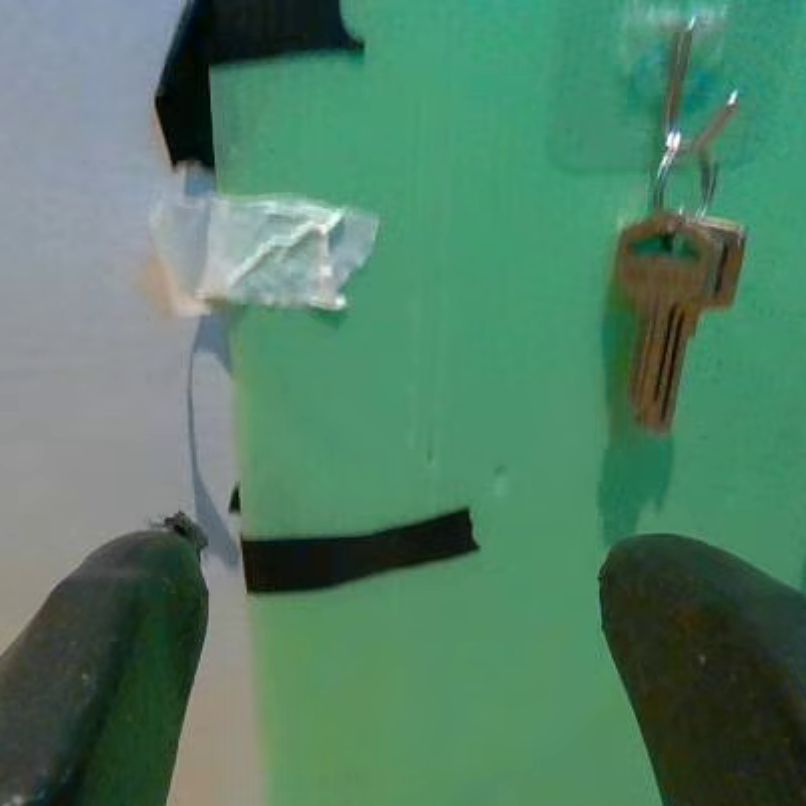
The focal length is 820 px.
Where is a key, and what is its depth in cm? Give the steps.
Position in the image: (666, 255)
Edge pixels: (664, 432), (673, 214)
Span in pixels = √((673 - 664)² + (432 - 214)²) = 218 px
Physical span ≈ 5.2 cm
Distance from the camera = focal length × physical span / span in pixels = 820 × 5.2 / 218 = 19.6 cm
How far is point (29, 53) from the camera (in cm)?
15.8
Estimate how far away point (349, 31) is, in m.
0.161
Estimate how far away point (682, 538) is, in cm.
9.4
